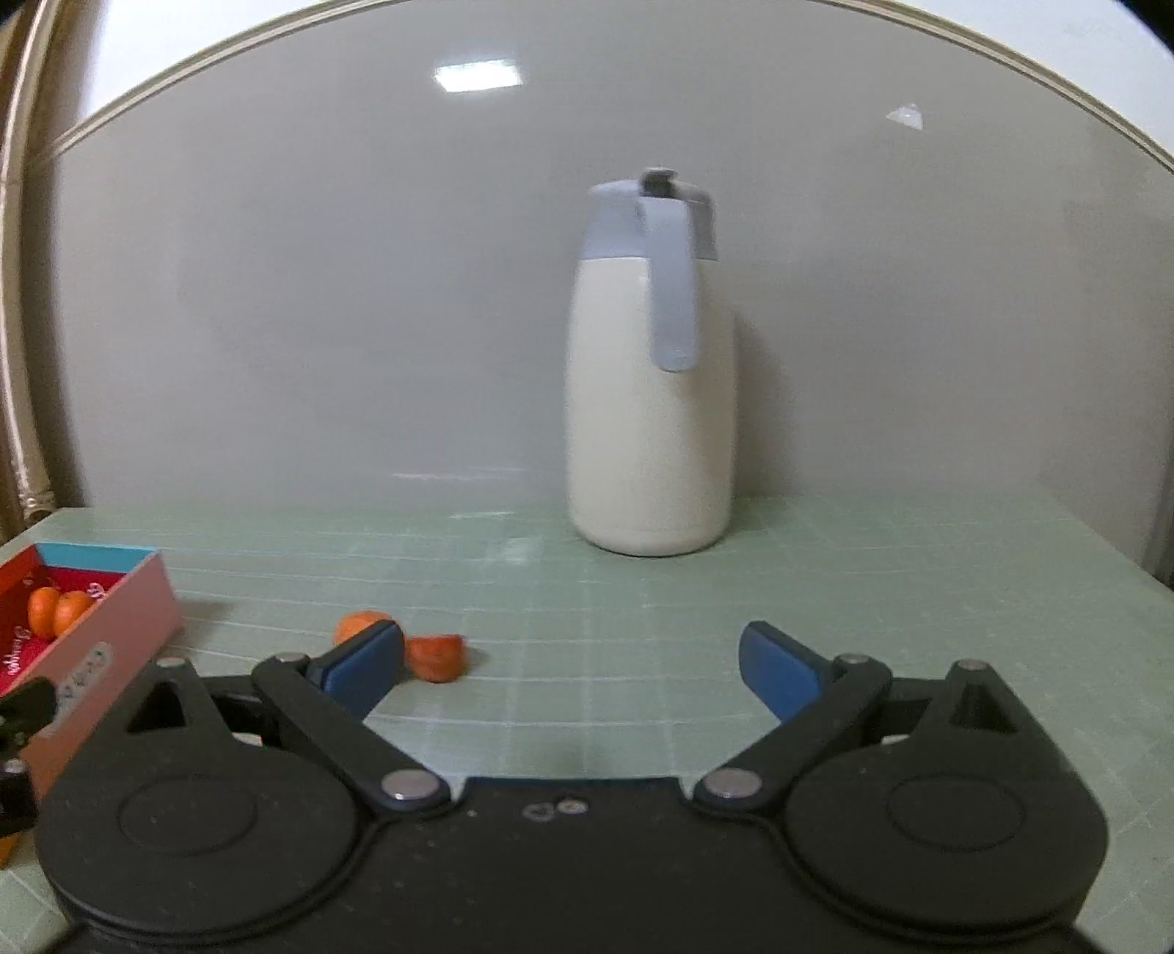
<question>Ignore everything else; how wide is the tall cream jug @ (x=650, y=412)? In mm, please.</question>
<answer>Looks like 120 millimetres.</answer>
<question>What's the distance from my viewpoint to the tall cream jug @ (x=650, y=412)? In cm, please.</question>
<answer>Roughly 35 centimetres from the viewpoint.</answer>
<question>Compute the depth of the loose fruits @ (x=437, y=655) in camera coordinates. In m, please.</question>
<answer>I'd estimate 0.26 metres.</answer>
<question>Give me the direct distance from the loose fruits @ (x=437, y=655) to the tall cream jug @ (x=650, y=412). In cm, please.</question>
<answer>20 centimetres or so.</answer>
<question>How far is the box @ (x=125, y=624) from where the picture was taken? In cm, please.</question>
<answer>24 centimetres.</answer>
